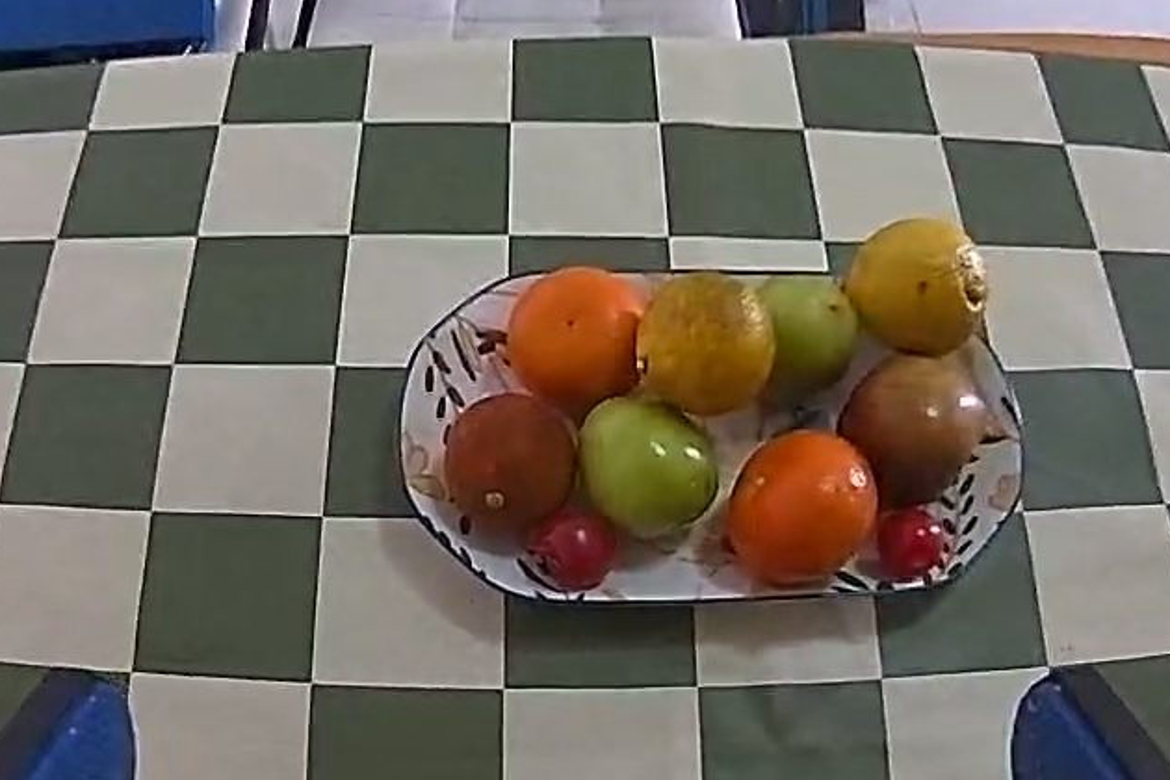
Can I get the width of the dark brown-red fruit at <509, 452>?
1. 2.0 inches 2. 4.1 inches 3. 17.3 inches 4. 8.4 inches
1
